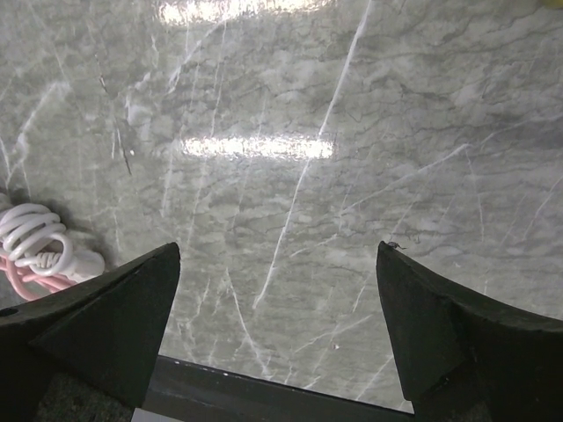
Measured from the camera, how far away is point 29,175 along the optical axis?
0.334 meters

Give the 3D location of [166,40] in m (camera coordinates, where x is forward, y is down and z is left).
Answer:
(0.230, -0.113, 0.081)

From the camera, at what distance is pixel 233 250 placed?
299 millimetres

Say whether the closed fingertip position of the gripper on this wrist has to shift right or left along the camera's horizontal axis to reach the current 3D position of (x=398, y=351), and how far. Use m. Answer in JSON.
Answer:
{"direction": "right", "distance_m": 0.043}

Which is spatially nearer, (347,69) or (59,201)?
(347,69)

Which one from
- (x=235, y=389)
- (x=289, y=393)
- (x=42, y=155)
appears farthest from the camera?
(x=235, y=389)

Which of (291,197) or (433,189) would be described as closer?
(433,189)

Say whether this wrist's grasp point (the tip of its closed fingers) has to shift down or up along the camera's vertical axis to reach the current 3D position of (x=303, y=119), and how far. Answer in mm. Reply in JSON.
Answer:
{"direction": "up", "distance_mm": 78}

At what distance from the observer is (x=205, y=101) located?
0.242m

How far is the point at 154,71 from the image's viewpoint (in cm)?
24.3

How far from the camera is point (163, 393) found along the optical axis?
1.456 feet

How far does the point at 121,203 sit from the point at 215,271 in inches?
4.15

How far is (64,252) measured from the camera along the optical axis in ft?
1.097

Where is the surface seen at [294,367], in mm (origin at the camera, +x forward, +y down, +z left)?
(348, 160, -6)

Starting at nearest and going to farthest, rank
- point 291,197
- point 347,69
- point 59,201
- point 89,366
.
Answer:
point 89,366 → point 347,69 → point 291,197 → point 59,201

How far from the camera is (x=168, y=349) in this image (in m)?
0.402

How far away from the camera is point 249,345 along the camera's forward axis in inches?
13.89

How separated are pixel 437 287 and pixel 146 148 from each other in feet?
0.817

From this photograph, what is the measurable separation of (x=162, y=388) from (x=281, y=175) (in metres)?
0.352

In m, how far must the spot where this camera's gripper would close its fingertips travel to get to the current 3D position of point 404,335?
0.061

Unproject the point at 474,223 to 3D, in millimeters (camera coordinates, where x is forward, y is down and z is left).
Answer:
(225, 10, -122)

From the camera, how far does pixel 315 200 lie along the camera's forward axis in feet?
0.829

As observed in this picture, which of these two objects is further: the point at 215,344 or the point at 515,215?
the point at 215,344

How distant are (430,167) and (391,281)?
4.61 inches

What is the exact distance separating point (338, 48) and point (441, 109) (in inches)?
2.74

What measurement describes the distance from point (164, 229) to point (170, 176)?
0.187 feet

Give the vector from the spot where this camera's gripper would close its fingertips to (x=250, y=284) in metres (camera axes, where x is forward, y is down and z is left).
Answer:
(0.163, 0.049, 0.029)
